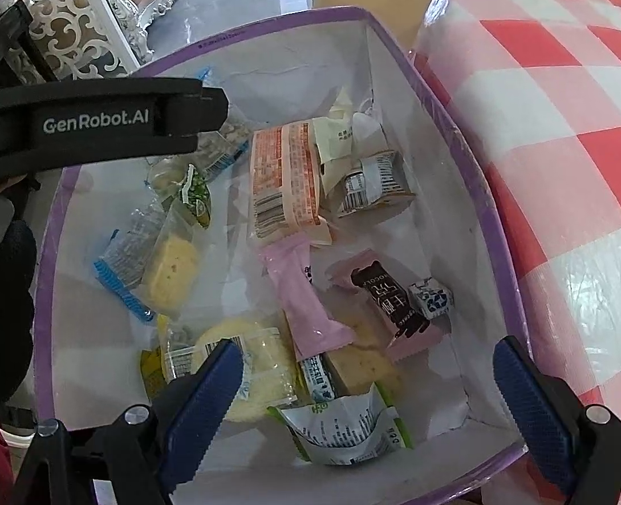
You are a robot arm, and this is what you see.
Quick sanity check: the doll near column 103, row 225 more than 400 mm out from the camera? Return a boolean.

I don't see the doll anywhere in the frame.

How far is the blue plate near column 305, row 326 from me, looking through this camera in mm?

I don't see any blue plate in this image.

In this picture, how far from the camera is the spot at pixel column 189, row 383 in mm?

89 mm or so.

